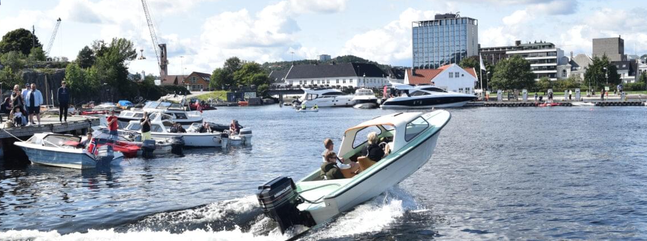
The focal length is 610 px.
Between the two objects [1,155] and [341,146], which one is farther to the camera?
[1,155]

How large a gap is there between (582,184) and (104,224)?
15877 mm

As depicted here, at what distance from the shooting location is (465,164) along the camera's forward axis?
27638 millimetres

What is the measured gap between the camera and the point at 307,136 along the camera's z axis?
46.0m

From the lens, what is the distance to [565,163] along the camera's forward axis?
26.8 m

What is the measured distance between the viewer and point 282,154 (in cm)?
3396

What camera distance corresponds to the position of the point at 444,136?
42.1m

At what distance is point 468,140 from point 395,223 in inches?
946

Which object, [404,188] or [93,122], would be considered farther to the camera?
[93,122]

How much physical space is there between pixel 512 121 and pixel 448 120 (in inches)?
1543

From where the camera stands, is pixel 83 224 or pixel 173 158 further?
pixel 173 158

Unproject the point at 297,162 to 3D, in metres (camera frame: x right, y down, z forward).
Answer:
(-1.27, 2.07, 30.15)

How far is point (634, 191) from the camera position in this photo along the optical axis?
65.6 feet

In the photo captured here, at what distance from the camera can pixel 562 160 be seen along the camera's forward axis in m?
28.0

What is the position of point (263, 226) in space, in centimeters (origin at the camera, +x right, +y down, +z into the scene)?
(-153, 272, 1574)

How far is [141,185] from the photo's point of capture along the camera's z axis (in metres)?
22.8

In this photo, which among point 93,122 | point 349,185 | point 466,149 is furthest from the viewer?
point 93,122

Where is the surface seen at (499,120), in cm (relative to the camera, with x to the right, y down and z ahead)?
(1678, 3, 5869)

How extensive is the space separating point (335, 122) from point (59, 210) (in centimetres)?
4733

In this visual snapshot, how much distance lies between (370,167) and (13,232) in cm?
900

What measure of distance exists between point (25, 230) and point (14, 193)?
732 cm

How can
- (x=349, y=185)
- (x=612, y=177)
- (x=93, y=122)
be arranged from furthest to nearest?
(x=93, y=122) > (x=612, y=177) > (x=349, y=185)

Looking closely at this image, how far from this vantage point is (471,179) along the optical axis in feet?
76.4
